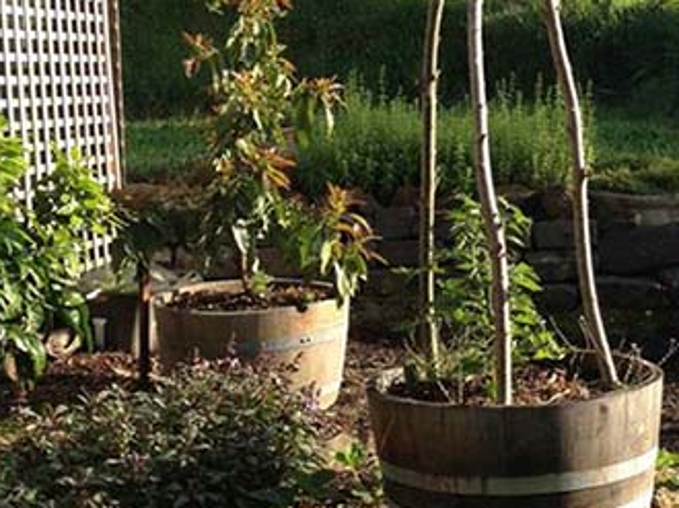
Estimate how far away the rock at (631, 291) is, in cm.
611.7
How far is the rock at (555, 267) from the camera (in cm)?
624.2
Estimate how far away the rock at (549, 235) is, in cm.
626.6
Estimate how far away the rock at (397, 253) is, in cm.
627.0
